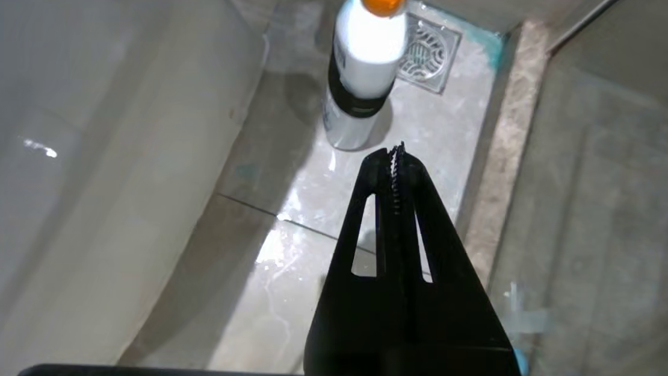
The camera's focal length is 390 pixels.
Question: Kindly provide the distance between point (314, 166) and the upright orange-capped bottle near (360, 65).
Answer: Roughly 0.23m in a straight line.

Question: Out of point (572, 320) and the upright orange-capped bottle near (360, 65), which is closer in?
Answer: Looks like the upright orange-capped bottle near (360, 65).

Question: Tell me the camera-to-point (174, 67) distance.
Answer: That's 0.34m.

